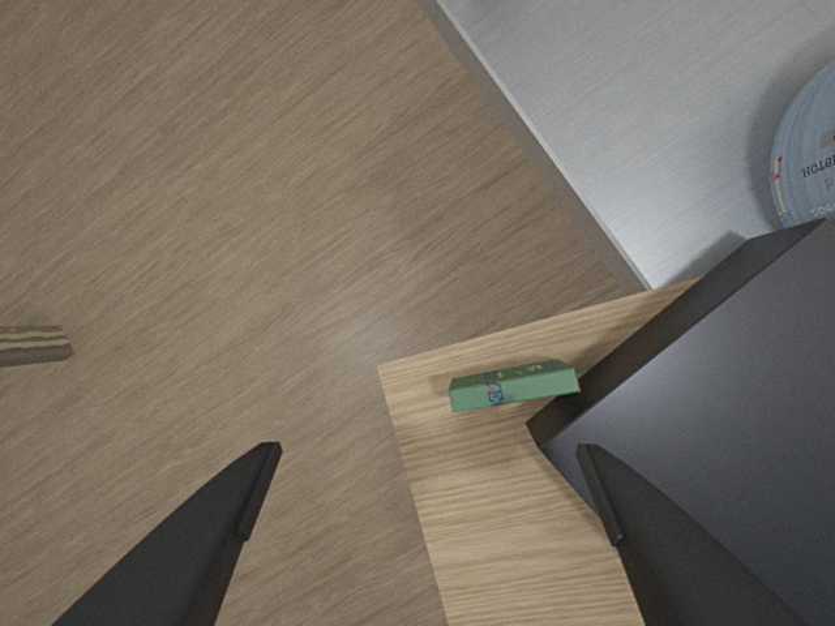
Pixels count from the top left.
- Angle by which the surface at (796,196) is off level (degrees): 89
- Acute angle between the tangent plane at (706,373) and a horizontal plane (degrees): 0
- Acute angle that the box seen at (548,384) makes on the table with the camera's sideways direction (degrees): 12
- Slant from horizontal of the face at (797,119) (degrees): 89
